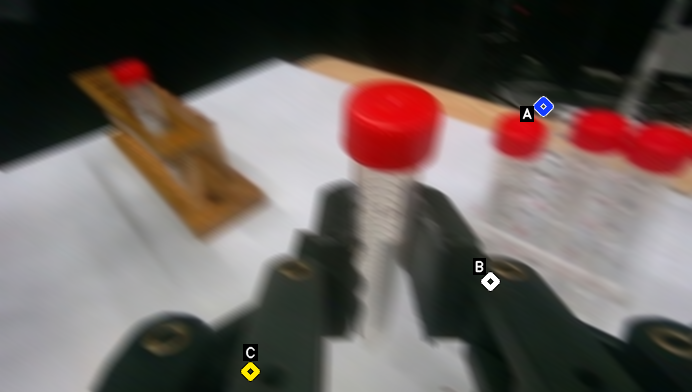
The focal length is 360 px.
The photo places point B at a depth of 6.7 cm.
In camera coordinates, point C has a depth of 4.7 cm.
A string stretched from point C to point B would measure 4.5 cm.
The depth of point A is 163.5 cm.
